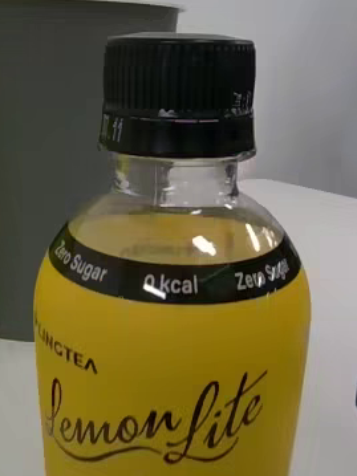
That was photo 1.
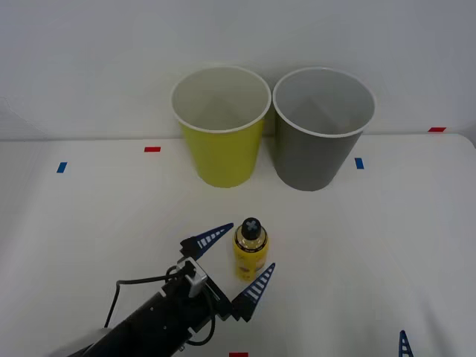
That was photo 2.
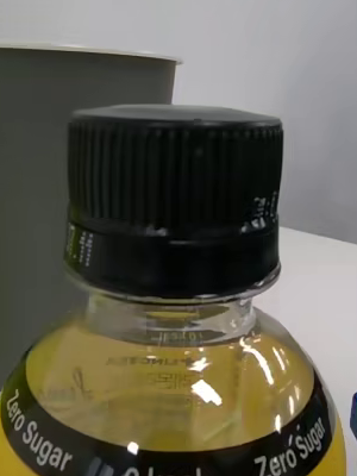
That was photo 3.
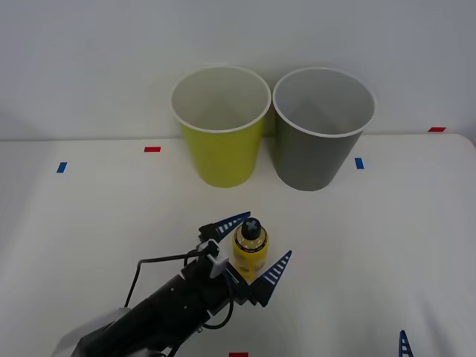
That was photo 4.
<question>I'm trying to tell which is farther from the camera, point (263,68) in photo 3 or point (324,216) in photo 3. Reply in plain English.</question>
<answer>Ranking point (263,68) in photo 3 and point (324,216) in photo 3 by depth, the farther comes out as point (324,216) in photo 3.</answer>
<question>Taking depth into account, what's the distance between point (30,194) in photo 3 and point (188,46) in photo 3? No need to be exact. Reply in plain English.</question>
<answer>distance from point (30,194) in photo 3 to point (188,46) in photo 3 is roughly 403 mm</answer>
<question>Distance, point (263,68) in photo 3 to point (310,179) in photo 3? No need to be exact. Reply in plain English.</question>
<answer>Point (263,68) in photo 3 and point (310,179) in photo 3 are 283 mm apart.</answer>
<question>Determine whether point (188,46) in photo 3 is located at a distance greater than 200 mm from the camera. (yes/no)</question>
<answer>Yes.</answer>
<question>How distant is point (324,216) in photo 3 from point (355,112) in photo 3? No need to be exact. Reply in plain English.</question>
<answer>Point (355,112) in photo 3 and point (324,216) in photo 3 are 233 mm apart.</answer>
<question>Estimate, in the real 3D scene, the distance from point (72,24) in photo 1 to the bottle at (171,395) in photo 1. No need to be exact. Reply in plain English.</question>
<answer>The estimated distance from the bottle at (171,395) in photo 1 to point (72,24) in photo 1 is 250 mm.</answer>
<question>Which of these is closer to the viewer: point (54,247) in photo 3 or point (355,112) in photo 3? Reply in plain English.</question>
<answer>Of the two, point (54,247) in photo 3 and point (355,112) in photo 3, the one nearest the camera is point (54,247) in photo 3.</answer>
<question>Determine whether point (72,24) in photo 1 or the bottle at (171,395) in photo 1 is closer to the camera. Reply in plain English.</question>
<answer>The nearer to the camera, of point (72,24) in photo 1 and the bottle at (171,395) in photo 1, is the bottle at (171,395) in photo 1.</answer>
